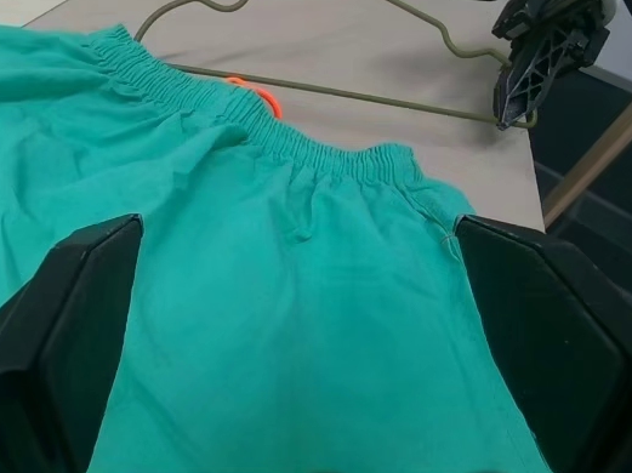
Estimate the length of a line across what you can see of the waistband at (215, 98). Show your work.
Physical span ≈ 21.1 cm
Edges: (90, 45), (415, 183)
Apparent span = sqrt((415 - 90)^2 + (183 - 45)^2) = 353 px
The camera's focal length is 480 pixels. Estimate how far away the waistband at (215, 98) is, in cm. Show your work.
Distance = focal length * physical span / apparent span = 480 * 21.1 / 353 = 28.7 cm
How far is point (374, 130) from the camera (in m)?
0.332
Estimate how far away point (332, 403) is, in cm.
18.5
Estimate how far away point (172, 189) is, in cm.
22.6
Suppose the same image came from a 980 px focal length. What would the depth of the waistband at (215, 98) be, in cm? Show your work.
Distance = focal length * physical span / apparent span = 980 * 21.1 / 353 = 58.6 cm
